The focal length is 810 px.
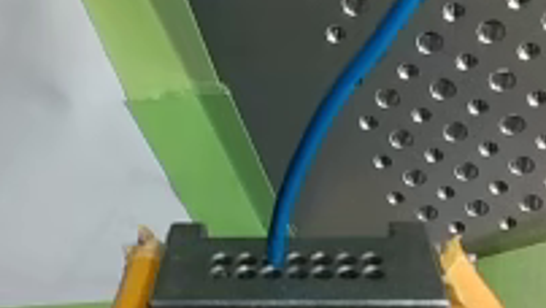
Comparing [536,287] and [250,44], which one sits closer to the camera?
[250,44]

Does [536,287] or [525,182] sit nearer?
[525,182]

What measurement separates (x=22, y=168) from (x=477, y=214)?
0.200 metres

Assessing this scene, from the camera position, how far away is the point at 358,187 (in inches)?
12.97

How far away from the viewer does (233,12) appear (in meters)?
0.283

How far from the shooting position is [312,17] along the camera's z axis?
0.278 metres

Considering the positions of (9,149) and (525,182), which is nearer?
(525,182)

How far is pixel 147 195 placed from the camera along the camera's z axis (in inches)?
14.26

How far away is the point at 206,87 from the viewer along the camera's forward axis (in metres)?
0.310

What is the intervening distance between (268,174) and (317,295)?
0.227m

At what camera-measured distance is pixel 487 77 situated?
0.280 meters

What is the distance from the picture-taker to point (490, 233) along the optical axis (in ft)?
1.091

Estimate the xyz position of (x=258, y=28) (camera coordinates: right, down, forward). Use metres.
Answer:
(-0.005, -0.044, 0.285)

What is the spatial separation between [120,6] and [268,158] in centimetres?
8.4

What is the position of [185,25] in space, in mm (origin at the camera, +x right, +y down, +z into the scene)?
(-31, -46, 292)

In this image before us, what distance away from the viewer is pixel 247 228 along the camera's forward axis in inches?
14.26

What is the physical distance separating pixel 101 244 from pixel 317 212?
0.382ft

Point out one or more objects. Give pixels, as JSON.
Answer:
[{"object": "blue cable", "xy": [355, 68]}]
